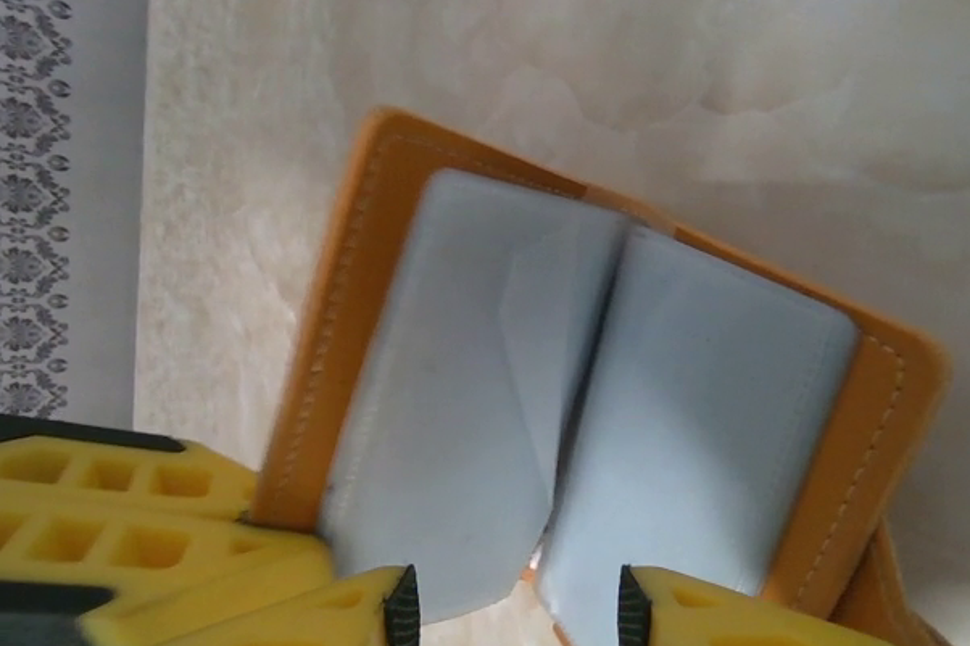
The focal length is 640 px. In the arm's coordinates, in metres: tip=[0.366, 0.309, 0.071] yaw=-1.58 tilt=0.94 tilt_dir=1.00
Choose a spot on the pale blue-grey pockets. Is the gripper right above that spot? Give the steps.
Pale blue-grey pockets: at (709, 416)
Where the gripper would land: (651, 553)
Offset right in the image ≈ 0.014 m
Offset up in the image ≈ 0.026 m
Image right, in the arm's axes = (cos(yaw), sin(yaw)) = (cos(-1.58), sin(-1.58)) = (-0.009, -1.000)
Image up, in the arm's axes = (-sin(yaw), cos(yaw)) = (1.000, -0.009)
Move = offset right × image right + offset up × image up = 0.014 × (-0.009, -1.000) + 0.026 × (1.000, -0.009) = (0.026, -0.014) m
New position = tip + move = (0.366, 0.309) + (0.026, -0.014) = (0.392, 0.295) m
Distance to move = √(0.026² + (-0.014)²) = 0.030 m
Lined up (within 0.02 m)? 0.030 ≥ 0.02, so no
